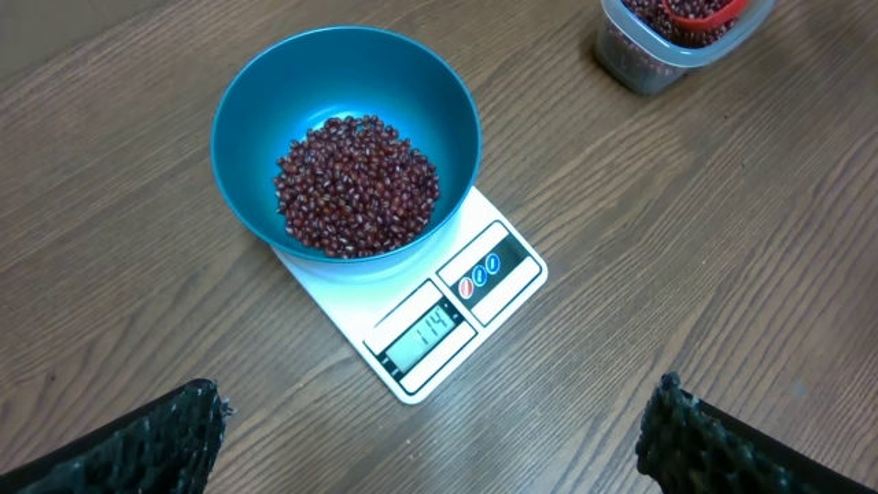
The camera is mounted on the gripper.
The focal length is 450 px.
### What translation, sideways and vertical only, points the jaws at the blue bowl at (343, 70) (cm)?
7.2 cm left; 4.6 cm up

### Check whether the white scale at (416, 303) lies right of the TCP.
no

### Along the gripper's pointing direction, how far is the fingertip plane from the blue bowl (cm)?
28.0 cm

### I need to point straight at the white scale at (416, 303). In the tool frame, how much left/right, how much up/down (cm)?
1.8 cm left; 10.9 cm down

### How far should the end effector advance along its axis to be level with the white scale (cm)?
20.7 cm

